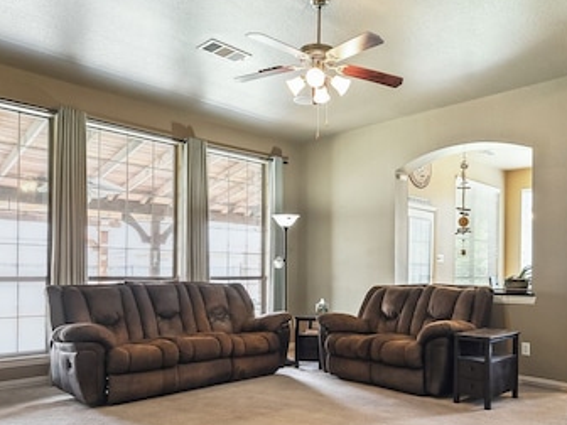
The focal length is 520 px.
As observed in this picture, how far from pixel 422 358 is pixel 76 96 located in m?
4.36

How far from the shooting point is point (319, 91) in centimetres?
377

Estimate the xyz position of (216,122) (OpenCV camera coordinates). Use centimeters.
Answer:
(-80, -111, 681)

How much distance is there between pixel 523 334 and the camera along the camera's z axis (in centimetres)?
488

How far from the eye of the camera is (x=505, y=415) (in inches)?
147

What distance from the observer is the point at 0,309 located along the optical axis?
17.1 feet

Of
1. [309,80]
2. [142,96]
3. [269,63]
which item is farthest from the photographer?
[142,96]

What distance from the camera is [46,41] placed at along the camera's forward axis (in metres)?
4.78

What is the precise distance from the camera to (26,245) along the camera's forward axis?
17.8 ft

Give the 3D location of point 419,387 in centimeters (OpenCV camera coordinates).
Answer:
(123, 157, 441)

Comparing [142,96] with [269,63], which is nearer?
[269,63]

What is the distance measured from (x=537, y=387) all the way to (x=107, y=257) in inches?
185

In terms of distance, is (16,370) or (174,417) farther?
(16,370)

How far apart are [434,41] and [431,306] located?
2.50 meters

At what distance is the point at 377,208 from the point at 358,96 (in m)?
1.49

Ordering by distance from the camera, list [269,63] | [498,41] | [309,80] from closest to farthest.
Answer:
[309,80] < [498,41] < [269,63]

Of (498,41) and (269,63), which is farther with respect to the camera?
(269,63)

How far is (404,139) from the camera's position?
6.34 m

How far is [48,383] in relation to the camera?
5.27 metres

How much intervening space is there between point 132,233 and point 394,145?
10.7 feet

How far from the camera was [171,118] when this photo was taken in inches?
254

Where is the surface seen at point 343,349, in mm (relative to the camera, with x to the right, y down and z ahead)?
(615, 1399, 5097)

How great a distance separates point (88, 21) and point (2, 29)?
78cm
